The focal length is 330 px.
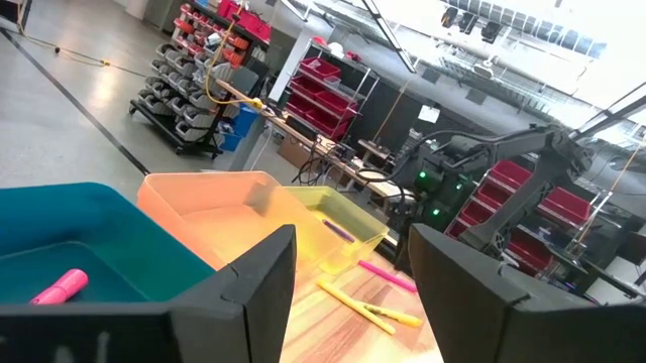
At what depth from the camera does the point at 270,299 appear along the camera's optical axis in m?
0.072

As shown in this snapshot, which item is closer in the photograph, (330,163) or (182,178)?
(182,178)

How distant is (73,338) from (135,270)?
34.6cm

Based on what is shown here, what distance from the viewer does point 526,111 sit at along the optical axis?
458.3 cm

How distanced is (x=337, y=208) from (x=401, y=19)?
469.7cm

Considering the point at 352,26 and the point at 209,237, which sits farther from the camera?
the point at 352,26

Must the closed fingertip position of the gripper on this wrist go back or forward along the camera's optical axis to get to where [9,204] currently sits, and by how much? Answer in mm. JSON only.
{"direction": "forward", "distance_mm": 157}

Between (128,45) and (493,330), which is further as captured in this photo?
(128,45)

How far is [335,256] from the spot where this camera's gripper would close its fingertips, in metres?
0.437

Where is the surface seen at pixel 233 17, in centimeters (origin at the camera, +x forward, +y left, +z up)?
(267.4, 75.8, 137.5)

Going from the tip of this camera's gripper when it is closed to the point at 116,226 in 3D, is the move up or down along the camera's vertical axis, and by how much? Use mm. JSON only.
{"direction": "down", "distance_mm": 24}

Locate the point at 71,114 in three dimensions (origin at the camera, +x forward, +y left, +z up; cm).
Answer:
(260.7, 205.3, 56.5)

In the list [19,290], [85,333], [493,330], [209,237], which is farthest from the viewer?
[209,237]

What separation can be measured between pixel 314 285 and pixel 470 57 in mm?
5109

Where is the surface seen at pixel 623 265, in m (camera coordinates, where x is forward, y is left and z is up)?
(3.317, -3.050, -0.834)

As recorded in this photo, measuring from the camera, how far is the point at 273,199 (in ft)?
1.885

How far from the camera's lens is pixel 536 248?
3.569 meters

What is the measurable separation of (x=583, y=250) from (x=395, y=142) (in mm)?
2687

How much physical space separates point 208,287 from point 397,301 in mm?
584

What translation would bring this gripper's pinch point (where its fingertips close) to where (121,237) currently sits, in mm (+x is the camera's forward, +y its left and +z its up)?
(221, 218, -35)

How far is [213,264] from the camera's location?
32.1cm

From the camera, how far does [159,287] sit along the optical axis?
12.70 inches

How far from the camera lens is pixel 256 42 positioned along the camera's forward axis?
112.52 inches

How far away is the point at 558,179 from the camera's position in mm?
657

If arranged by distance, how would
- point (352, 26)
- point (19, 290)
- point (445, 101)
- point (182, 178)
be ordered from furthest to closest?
point (352, 26)
point (445, 101)
point (182, 178)
point (19, 290)

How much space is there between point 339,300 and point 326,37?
5.614 metres

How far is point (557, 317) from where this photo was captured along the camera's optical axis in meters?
0.048
